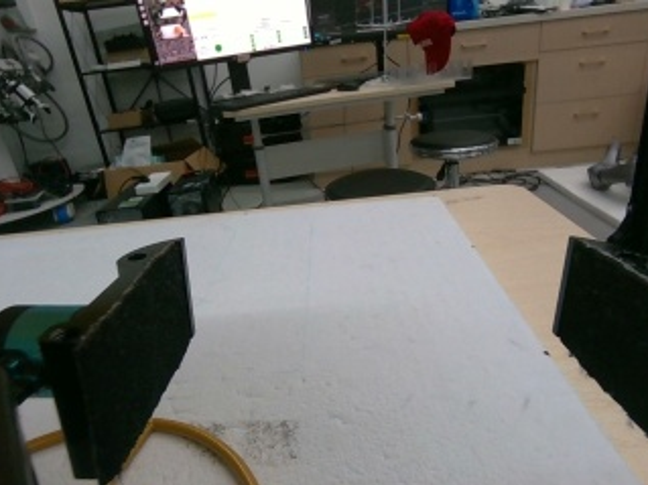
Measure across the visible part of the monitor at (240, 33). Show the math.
Physical size ≈ 59.8 cm
Edge pixels: (147, 33), (309, 33)
Apparent size = 309 - 147 = 162 px
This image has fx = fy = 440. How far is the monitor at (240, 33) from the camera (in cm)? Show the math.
Depth = focal length · physical size / apparent size = 440 · 59.8 / 162 = 162.4 cm
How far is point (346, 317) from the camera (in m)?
0.263
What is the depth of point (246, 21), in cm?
163.0
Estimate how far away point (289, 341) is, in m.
0.247
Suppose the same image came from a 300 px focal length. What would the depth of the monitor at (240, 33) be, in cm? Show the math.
Depth = focal length · physical size / apparent size = 300 · 59.8 / 162 = 110.7 cm
